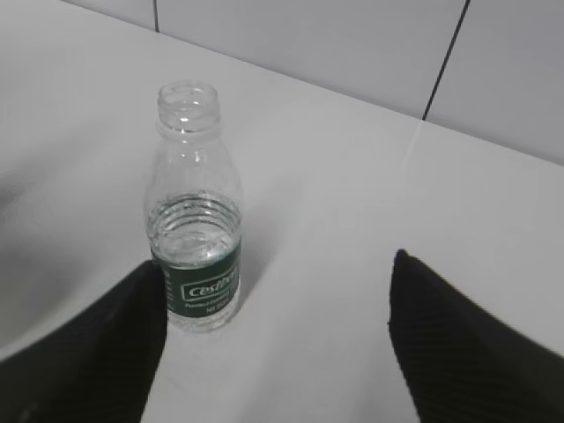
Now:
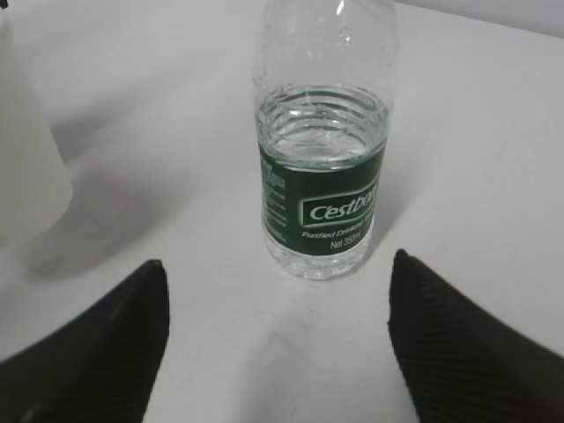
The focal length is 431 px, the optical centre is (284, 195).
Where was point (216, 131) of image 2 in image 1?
[117, 203]
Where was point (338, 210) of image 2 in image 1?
[209, 288]
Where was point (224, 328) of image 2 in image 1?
hidden
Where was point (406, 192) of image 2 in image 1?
[270, 252]
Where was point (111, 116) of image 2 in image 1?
[18, 191]
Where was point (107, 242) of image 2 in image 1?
[25, 315]
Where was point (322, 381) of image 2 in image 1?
[202, 408]
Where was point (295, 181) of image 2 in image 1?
[176, 274]
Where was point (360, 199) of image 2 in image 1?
[225, 279]
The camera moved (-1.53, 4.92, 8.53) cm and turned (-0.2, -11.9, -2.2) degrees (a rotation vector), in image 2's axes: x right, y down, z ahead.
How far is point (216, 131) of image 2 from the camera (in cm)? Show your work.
Same point in image 1: (117, 203)
Lens distortion: small
Corrected for the turn = (117, 203) rotated by (0.2, 11.9, 2.2) degrees = (213, 197)
Disparity in y = 197 - 131 = 66 px
Pixels from centre = 197 - 195 = 2 px
Depth = (focal length * move down - pixels from centre * move ahead) / disparity = (431 * 4.92 - 2 * 8.53) / 66 = (2120.52 - 17.06) / 66 = 2103.46 / 66 = 31.9 cm
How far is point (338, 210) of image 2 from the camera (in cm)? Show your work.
Same point in image 1: (209, 288)
Lens distortion: small
Corrected for the turn = (209, 288) rotated by (0.2, 11.9, 2.2) degrees = (296, 284)
Disparity in y = 284 - 210 = 74 px
Pixels from centre = 284 - 195 = 89 px
Depth = (focal length * move down - pixels from centre * move ahead) / disparity = (431 * 4.92 - 89 * 8.53) / 74 = (2120.52 - 759.17) / 74 = 1361.35 / 74 = 18.4 cm
